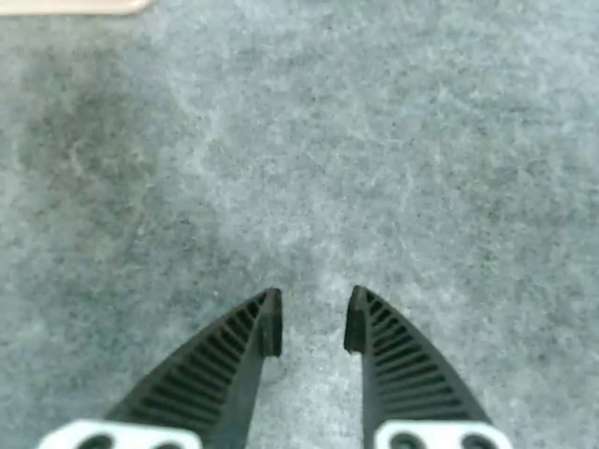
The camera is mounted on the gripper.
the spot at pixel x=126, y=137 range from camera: 6.5in.
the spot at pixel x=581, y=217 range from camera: 6.4in.
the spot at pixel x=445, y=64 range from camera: 7.1in.
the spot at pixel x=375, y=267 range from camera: 6.1in.
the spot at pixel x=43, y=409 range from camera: 5.5in.
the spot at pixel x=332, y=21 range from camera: 7.3in.
